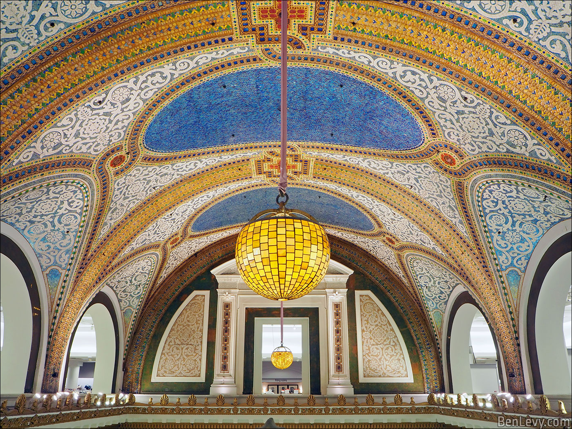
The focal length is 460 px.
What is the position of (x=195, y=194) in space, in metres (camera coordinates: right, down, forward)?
(-1.52, -0.33, 7.77)

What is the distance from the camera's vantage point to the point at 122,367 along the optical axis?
980 centimetres

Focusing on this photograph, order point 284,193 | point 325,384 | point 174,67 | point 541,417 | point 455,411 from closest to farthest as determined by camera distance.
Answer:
point 284,193
point 174,67
point 541,417
point 455,411
point 325,384

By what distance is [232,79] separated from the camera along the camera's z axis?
5.12 m

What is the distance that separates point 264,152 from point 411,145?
2.19 m

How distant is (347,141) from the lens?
21.1 feet

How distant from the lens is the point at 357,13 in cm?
423

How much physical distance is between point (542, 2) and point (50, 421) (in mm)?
7816

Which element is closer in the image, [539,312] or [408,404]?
[539,312]

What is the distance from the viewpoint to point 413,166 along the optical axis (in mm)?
6453

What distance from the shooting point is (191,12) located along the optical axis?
4.18 meters

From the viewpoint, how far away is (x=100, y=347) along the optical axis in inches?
374

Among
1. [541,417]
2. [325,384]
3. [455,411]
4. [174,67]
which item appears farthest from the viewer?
[325,384]

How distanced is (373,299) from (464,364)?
89.9 inches

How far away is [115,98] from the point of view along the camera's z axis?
4.84 m

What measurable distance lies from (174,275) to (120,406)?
291cm

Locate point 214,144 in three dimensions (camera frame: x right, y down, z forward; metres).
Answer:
(-0.99, -0.97, 6.40)

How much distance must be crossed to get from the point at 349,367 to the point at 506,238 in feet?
15.8

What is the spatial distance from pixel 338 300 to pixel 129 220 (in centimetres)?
512

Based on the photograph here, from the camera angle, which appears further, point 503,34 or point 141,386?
point 141,386

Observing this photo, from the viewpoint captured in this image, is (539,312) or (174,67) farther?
(539,312)

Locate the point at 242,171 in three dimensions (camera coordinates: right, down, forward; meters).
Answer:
(-0.70, -0.69, 7.54)

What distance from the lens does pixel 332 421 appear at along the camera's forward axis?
8.88 meters
